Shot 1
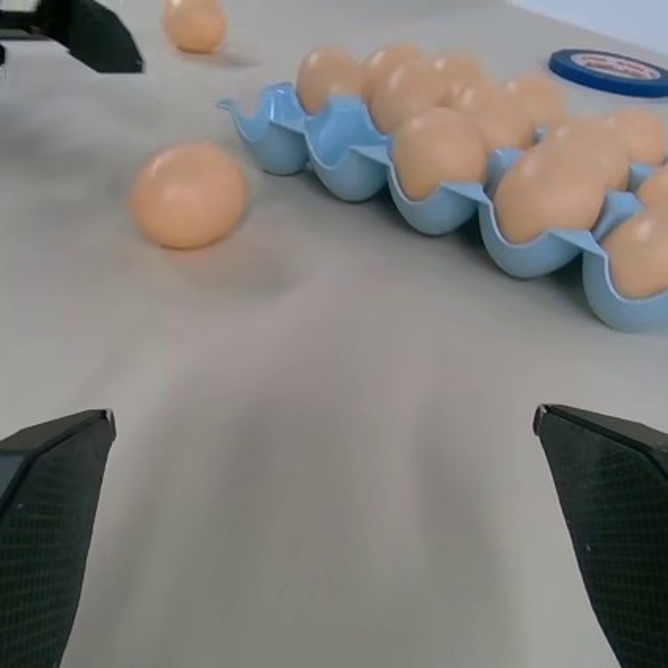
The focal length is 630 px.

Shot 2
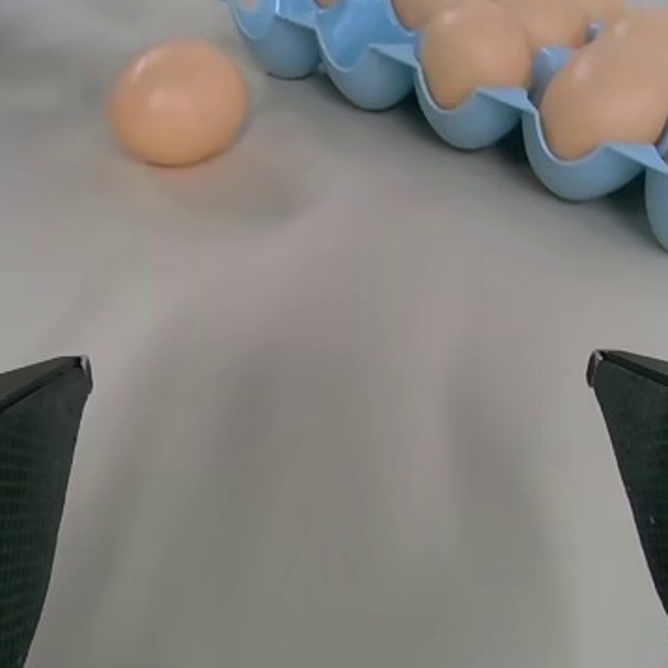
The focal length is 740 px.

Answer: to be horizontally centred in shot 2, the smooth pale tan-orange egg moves right.
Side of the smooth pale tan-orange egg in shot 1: left.
